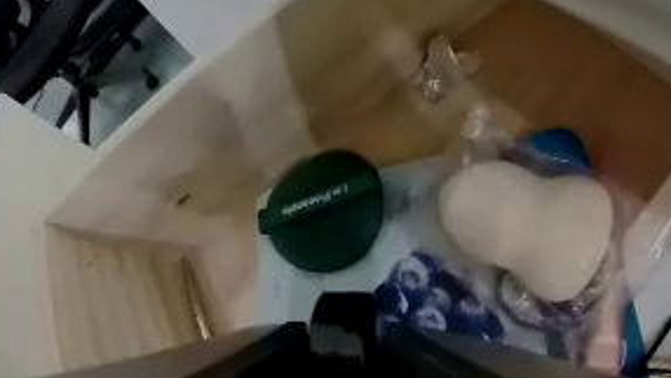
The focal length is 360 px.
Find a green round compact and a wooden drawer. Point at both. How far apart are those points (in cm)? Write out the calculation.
Green round compact: at (327, 210), depth ≈ 14.0 cm
Wooden drawer: at (144, 184), depth ≈ 13.5 cm
Offset across the image ≈ 7.6 cm
Depth offset = 14.0 − 13.5 = 0.5 cm
Total distance = √(offset across the image² + depth offset²) = √(7.6² + 0.5²) = 7.6 cm
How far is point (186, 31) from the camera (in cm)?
62.1
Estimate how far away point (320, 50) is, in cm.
13.4
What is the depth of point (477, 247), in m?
0.112
